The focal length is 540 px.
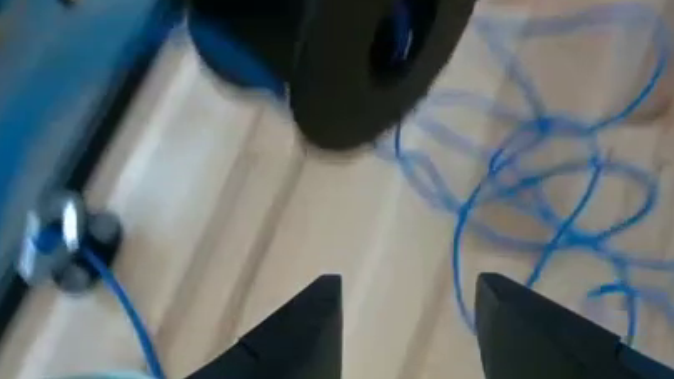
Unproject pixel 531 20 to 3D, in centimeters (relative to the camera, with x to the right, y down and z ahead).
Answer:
(11.7, -10.1, 32.6)

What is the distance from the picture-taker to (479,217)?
28.1 cm

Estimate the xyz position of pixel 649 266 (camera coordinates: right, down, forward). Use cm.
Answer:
(14.0, 3.4, 23.5)

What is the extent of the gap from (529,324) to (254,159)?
30.8 cm

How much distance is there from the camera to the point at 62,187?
42.6 centimetres

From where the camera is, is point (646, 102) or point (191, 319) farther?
point (191, 319)

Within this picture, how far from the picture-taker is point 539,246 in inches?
10.25

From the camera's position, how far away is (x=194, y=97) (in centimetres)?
43.2

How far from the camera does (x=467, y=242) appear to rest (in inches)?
10.91

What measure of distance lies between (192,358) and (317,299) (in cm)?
25.3

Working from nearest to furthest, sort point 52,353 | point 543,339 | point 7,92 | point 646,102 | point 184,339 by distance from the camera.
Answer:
point 543,339
point 646,102
point 184,339
point 52,353
point 7,92

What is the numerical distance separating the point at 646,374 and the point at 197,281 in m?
0.31

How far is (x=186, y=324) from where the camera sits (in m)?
0.33

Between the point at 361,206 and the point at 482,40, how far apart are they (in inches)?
5.02

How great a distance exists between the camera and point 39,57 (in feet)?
7.76

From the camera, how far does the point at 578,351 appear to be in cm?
6.9

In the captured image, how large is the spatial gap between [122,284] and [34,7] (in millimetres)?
2763

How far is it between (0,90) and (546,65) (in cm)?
264.1

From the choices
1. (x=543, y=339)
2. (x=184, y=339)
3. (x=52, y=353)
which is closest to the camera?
(x=543, y=339)

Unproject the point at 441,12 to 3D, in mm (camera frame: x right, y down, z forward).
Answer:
(22, -36, 112)

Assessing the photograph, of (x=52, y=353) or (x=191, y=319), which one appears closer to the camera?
(x=191, y=319)

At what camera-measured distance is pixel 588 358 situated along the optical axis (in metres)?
0.07
